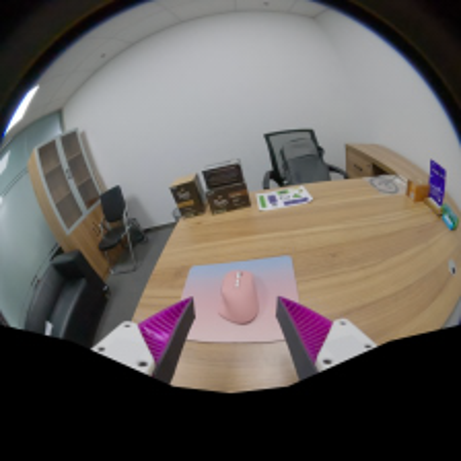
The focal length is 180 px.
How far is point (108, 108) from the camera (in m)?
1.349
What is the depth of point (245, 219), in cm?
60.4
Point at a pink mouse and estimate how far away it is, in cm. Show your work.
Position in the image: (241, 305)
Opposite edges: (223, 294), (256, 298)
Size in pixels = √((256 - 223)² + (298 - 294)²) = 33 px
Real size ≈ 6.1 cm
Distance from the camera = focal length · real size / size in pixels = 180 · 6.1 / 33 = 33.3 cm
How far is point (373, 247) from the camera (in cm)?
34.7
